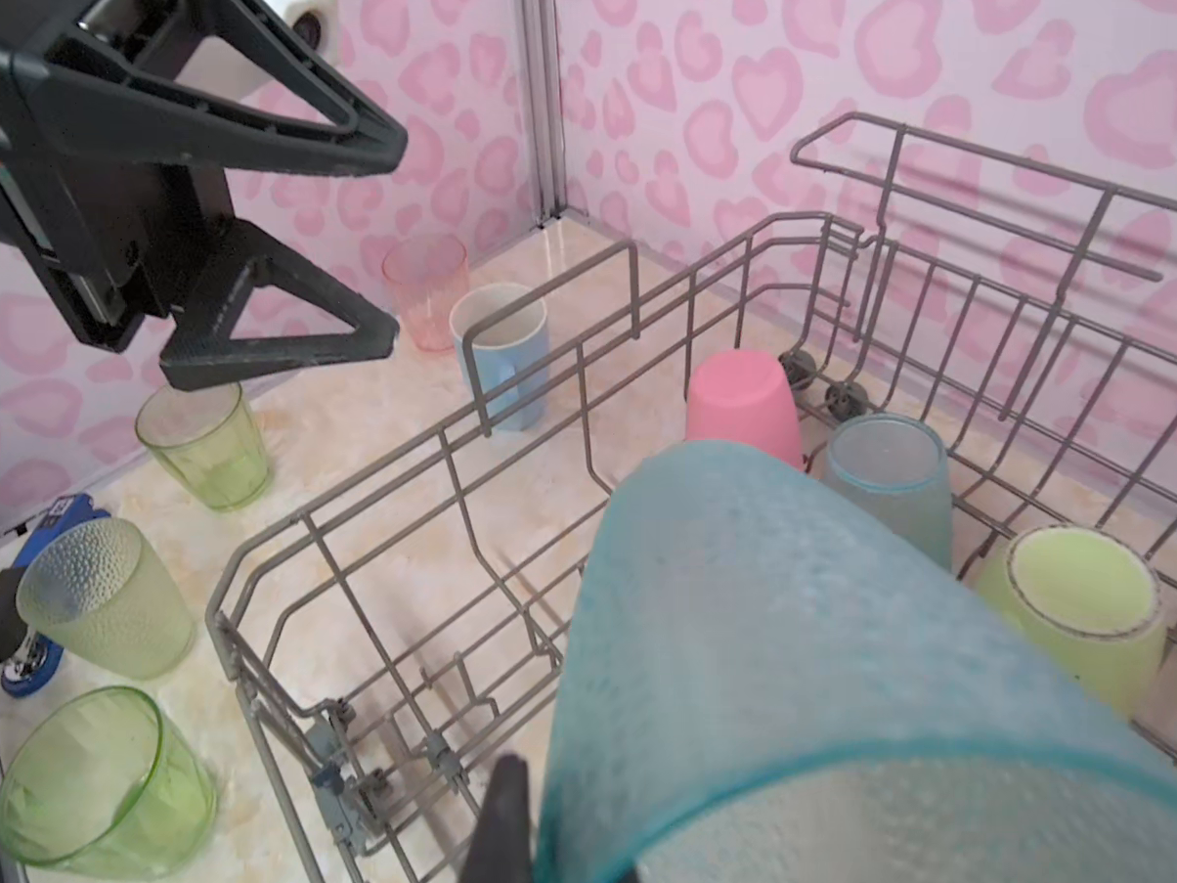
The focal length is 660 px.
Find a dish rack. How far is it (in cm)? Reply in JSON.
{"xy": [375, 663], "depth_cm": 46.6}
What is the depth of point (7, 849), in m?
0.322
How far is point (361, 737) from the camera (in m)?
0.411
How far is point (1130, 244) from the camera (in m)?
0.447
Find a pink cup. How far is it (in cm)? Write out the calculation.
Position in the image: (740, 406)
Edges: (690, 386), (797, 415)
Apparent size = sqrt((797 - 690)^2 + (415 - 386)^2) = 111 px
Physical size ≈ 7.0 cm
Distance from the camera = focal length * physical size / apparent size = 660 * 7.0 / 111 = 41.6 cm
